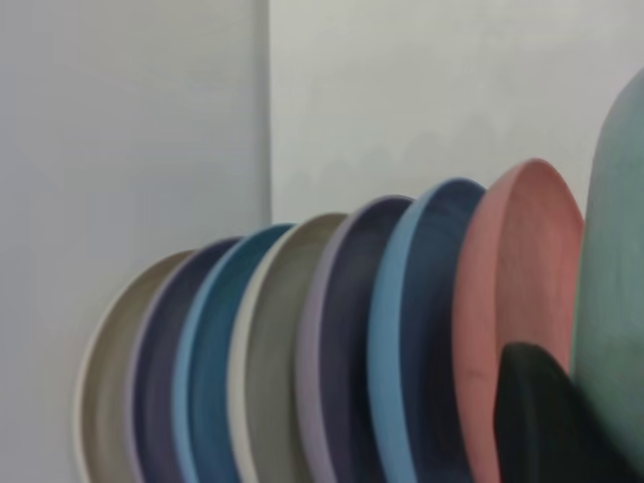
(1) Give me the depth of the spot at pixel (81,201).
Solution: That's 0.402m.
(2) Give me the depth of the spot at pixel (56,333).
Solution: That's 0.379m.
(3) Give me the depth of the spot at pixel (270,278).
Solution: That's 0.310m.
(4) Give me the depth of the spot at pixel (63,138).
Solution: That's 0.397m.
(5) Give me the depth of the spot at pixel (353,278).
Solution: That's 0.289m.
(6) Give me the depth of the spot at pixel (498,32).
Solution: That's 0.460m.
